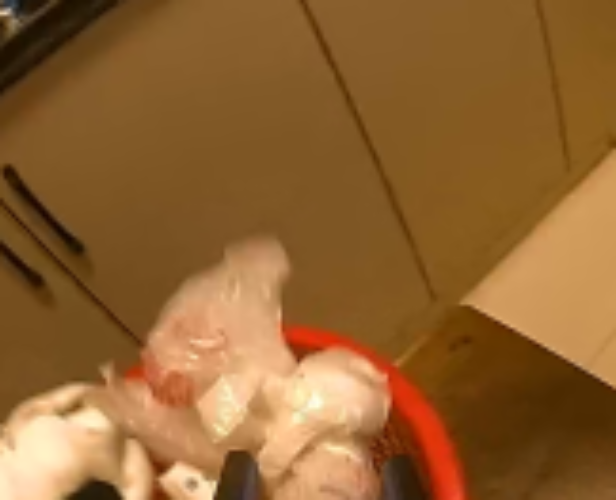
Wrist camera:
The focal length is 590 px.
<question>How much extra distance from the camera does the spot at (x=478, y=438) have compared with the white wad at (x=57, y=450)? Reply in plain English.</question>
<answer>I'd say 19.1cm.</answer>
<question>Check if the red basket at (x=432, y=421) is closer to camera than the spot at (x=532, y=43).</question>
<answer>yep</answer>
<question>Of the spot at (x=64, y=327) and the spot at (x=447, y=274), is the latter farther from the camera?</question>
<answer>yep</answer>
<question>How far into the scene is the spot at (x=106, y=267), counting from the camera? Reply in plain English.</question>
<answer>That's 63.4cm.</answer>
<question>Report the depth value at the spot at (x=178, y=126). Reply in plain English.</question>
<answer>61.1cm, roughly.</answer>
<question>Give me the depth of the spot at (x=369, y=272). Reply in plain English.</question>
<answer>Somewhere near 87.2cm.</answer>
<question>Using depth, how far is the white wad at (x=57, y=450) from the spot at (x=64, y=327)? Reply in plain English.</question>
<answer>Looks like 50.3cm.</answer>
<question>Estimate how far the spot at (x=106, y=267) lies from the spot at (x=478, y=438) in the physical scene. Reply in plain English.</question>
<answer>About 45.0cm, straight-line.</answer>
